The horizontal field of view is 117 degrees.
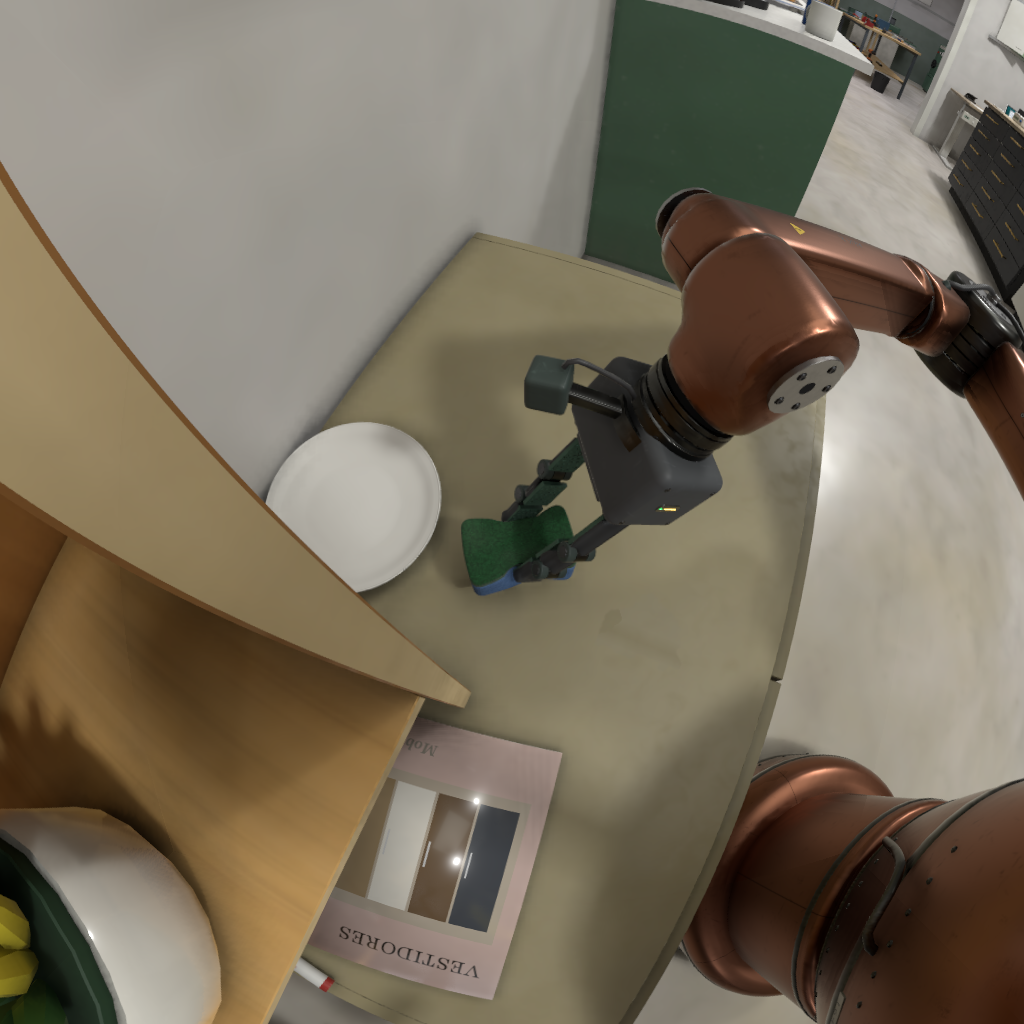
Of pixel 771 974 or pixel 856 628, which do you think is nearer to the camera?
pixel 771 974

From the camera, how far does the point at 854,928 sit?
29.1 cm

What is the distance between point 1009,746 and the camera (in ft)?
2.72

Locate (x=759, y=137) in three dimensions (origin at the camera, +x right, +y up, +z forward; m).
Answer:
(0.625, 0.946, 0.908)

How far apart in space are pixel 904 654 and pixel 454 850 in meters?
1.21

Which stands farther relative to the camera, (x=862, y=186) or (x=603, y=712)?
(x=862, y=186)

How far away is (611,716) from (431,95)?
716mm

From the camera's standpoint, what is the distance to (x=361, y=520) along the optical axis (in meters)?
0.51

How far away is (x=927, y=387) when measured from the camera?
4.390 ft

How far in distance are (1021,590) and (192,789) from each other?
2.03 m

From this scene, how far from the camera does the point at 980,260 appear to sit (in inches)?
72.39

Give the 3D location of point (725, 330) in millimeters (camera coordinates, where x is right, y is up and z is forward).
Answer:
(102, 87, 215)

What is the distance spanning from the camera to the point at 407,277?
61.4cm

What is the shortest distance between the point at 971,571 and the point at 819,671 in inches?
27.92

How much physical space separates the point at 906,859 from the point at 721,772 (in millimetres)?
230

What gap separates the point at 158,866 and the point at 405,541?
0.38 metres

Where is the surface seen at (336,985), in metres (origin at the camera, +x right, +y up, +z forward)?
(-0.174, -0.469, 0.316)

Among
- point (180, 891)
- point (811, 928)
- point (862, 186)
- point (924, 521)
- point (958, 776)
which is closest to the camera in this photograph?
point (180, 891)

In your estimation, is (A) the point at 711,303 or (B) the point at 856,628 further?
(B) the point at 856,628

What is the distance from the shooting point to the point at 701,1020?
2.076 feet

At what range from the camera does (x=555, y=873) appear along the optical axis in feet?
1.24

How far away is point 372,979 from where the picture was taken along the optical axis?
0.32 meters

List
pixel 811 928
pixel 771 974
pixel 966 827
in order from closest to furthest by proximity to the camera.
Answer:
pixel 966 827 → pixel 811 928 → pixel 771 974
